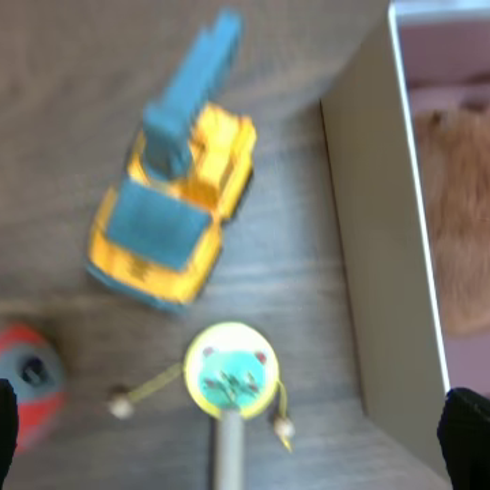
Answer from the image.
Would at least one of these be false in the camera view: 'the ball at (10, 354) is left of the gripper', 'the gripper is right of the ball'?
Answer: no
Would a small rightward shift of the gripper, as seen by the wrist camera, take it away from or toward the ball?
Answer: away from
